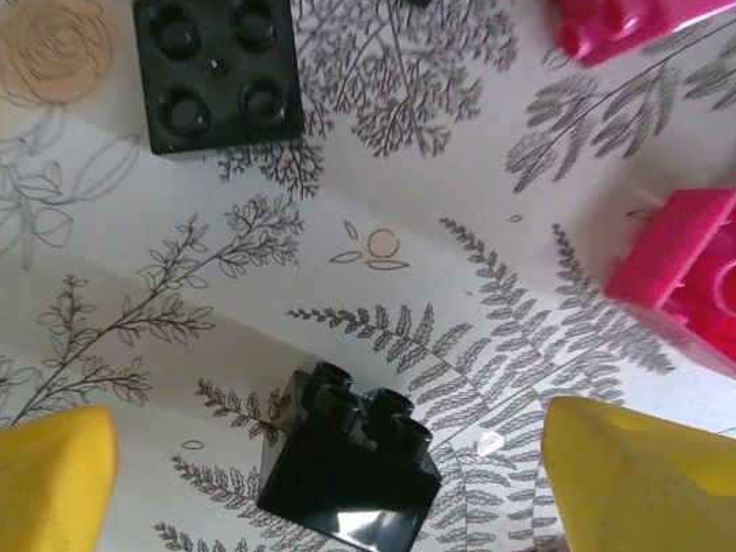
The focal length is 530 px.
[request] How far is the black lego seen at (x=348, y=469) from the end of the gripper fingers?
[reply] I'd put it at 0.5 inches.
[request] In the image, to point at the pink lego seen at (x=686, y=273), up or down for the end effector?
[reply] The gripper should go up.
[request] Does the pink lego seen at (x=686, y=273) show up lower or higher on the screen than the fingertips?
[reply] In the frame, the pink lego seen at (x=686, y=273) appears higher than the fingertips.
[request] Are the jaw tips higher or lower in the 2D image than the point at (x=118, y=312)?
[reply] In the 2D image, the jaw tips appear lower than the point at (x=118, y=312).
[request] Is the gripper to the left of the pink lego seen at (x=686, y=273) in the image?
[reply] yep
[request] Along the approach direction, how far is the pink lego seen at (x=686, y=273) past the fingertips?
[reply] 1.2 inches or so.
